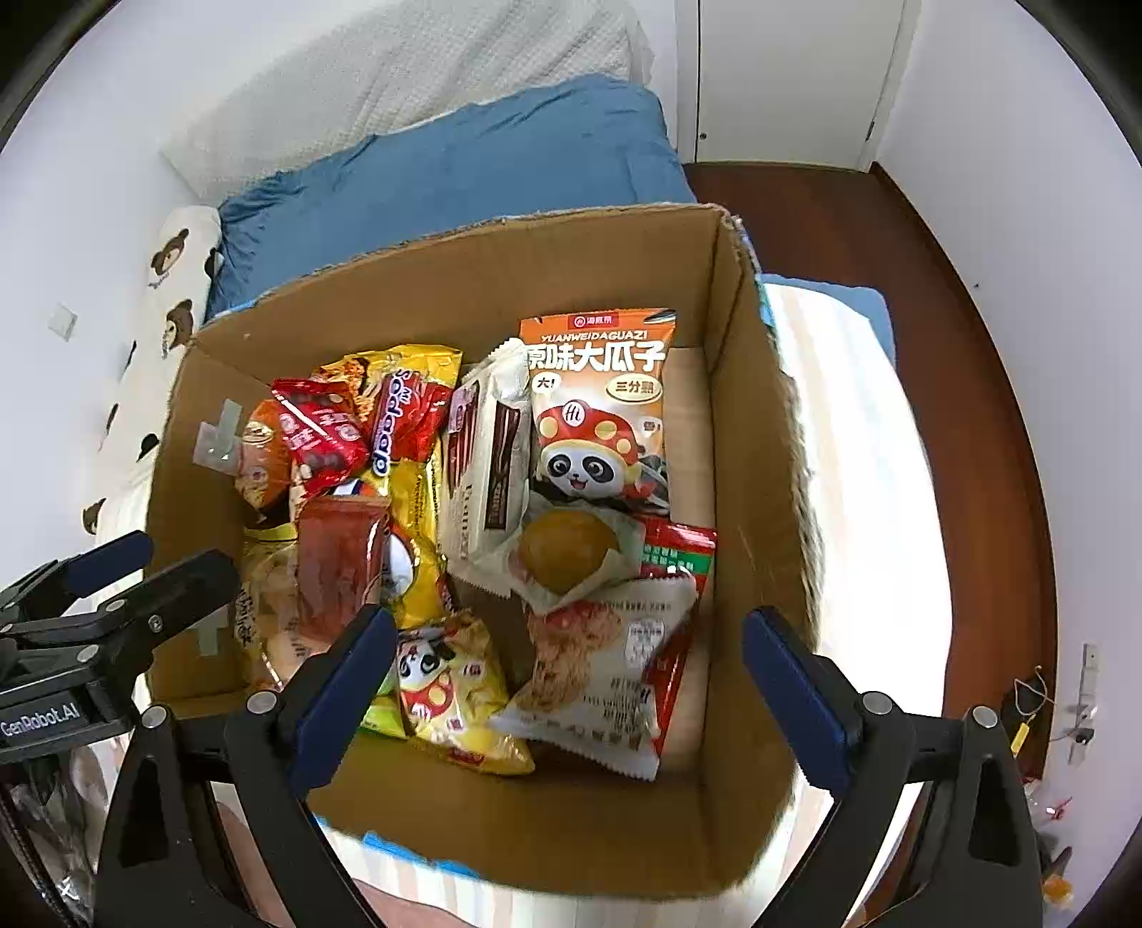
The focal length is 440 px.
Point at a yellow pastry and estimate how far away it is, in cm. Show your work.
Position in the image: (567, 550)
Opposite edges: (526, 572), (601, 520)
Apparent size = √((601 - 526)² + (572 - 520)²) = 91 px
Physical size ≈ 4.0 cm
Distance from the camera = focal length · physical size / apparent size = 440 · 4.0 / 91 = 19.3 cm
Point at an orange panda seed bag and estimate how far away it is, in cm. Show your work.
Position in the image: (596, 407)
Opposite edges: (591, 502), (598, 310)
Apparent size = √((598 - 591)² + (502 - 310)²) = 192 px
Physical size ≈ 9.4 cm
Distance from the camera = focal length · physical size / apparent size = 440 · 9.4 / 192 = 21.5 cm
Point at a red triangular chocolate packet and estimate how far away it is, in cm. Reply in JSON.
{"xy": [317, 435], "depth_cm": 19.8}
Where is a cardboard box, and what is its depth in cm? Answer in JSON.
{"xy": [727, 399], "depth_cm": 19.5}
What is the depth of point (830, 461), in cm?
21.5
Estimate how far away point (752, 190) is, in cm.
124.8
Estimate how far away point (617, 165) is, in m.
0.722
